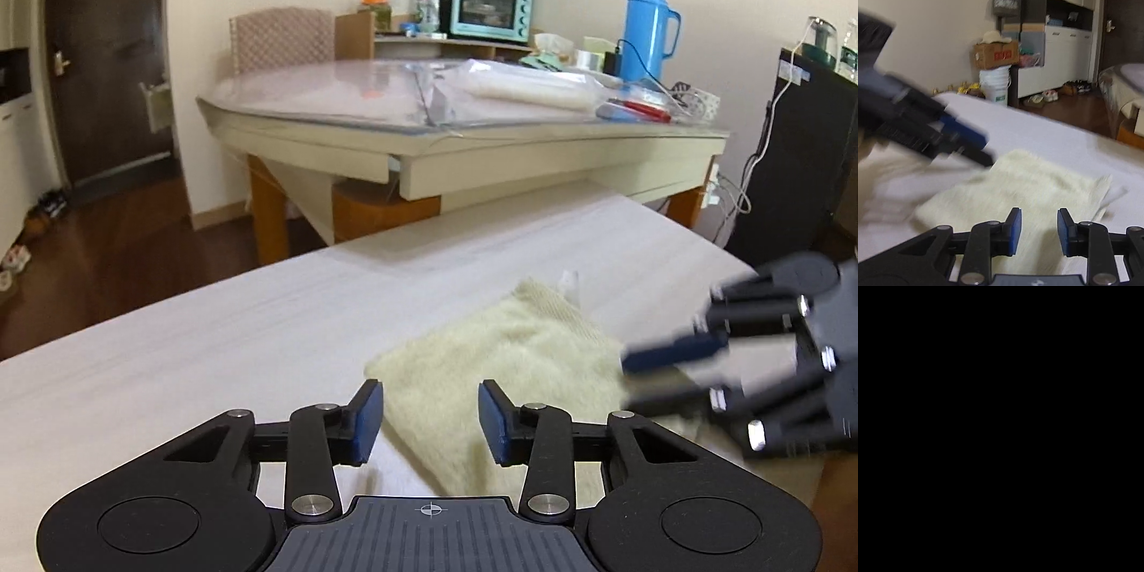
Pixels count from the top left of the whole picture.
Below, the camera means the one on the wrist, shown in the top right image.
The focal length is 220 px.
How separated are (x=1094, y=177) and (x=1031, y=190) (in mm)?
92

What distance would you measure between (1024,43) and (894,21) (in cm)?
148.5

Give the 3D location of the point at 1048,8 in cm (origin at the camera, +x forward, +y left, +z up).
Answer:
(250.5, -54.1, 177.6)

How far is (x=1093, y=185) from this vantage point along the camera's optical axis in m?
0.214

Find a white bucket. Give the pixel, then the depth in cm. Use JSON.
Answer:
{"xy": [995, 87], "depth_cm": 214.8}

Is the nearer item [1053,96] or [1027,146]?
[1027,146]

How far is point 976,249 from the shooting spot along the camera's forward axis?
0.238 ft

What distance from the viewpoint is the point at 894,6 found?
57.83 inches

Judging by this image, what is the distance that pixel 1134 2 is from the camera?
2.334 meters

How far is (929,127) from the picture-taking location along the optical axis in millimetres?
172

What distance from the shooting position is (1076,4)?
7.960ft

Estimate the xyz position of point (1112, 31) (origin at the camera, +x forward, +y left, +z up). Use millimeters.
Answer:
(2786, -1594, 1736)

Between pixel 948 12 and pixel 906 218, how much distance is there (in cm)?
210.3

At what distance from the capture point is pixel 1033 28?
2.306m

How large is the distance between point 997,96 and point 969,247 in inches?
86.30

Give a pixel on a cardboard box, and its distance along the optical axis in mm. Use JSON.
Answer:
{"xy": [995, 54], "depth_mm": 2022}

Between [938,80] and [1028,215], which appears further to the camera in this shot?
[938,80]

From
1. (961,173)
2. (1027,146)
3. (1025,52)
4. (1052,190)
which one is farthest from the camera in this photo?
(1025,52)

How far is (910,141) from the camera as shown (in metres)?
0.163
